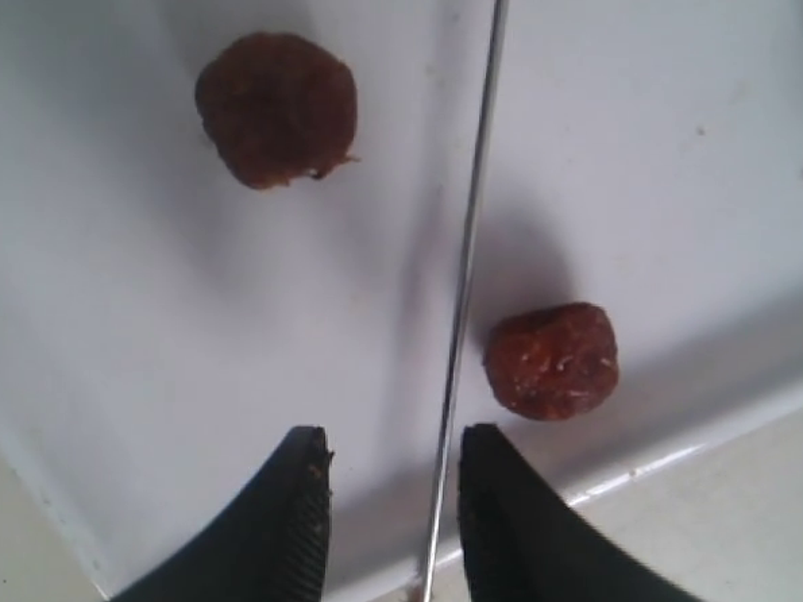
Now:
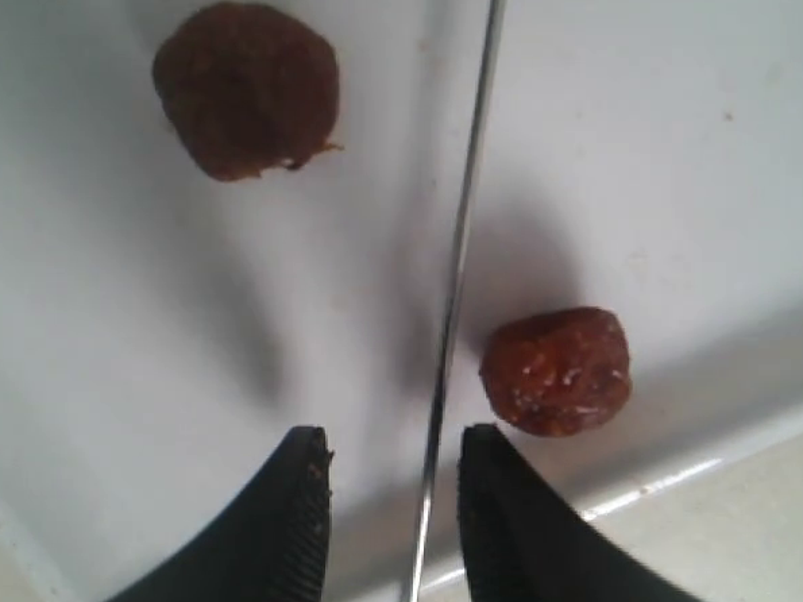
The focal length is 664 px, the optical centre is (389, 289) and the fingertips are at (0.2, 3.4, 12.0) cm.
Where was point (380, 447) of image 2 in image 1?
[395, 433]
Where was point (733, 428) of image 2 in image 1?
[713, 414]
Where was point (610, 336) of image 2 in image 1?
[599, 328]
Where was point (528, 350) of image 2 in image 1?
[526, 340]
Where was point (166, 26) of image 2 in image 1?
[205, 52]
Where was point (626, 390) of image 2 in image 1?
[614, 377]
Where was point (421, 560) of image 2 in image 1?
[435, 537]
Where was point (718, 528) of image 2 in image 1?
[703, 511]
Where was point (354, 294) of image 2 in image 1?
[370, 292]
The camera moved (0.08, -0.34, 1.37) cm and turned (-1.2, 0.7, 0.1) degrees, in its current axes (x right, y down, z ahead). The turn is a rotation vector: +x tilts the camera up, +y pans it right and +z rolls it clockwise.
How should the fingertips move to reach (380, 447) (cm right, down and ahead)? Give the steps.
In image 1: (395, 433)
Lens distortion: small
Corrected for the turn = (395, 433) rotated by (1.2, -0.7, -0.1) degrees = (387, 418)
Disparity in y = 418 - 447 = -29 px
Pixels from centre = 418 - 289 = 129 px
Depth = (focal length * move down - pixels from centre * move ahead) / disparity = (664 * (-0.34) - 129 * 1.37) / (-29) = (-225.76 - 176.73) / (-29) = -402.49 / (-29) = 13.9 cm
Right of the camera = (x - centre x) * depth / focal length = (380 - 389) * 13.9 / 664 = -0.2 cm
Down from the camera = (y - centre y) * depth / focal length = (447 - 289) * 13.9 / 664 = 3.3 cm
Offset = (right, down, depth) - fingertips = (-0.2, 3.3, 13.9) - (0.2, 3.4, 12.0) = (-0.4, -0.1, 1.9) cm
Would closing now pinch that exact spot? no
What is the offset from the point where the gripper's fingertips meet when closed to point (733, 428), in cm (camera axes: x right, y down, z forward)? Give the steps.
In image 1: (713, 414)
Lens distortion: small
Corrected for the turn = (713, 414) rotated by (1.2, -0.7, -0.1) degrees = (702, 398)
Disparity in x = 702 - 733 = -31 px
Pixels from centre = 702 - 389 = 313 px
Depth = (focal length * move right - pixels from centre * move ahead) / disparity = (664 * 0.08 - 313 * 1.37) / (-31) = (53.12 - 428.81) / (-31) = -375.69 / (-31) = 12.1 cm
Right of the camera = (x - centre x) * depth / focal length = (733 - 389) * 12.1 / 664 = 6.3 cm
Down from the camera = (y - centre y) * depth / focal length = (428 - 289) * 12.1 / 664 = 2.5 cm
Offset = (right, down, depth) - fingertips = (6.3, 2.5, 12.1) - (0.2, 3.4, 12.0) = (6.1, -0.9, 0.1) cm
Would closing now pinch that exact spot? no
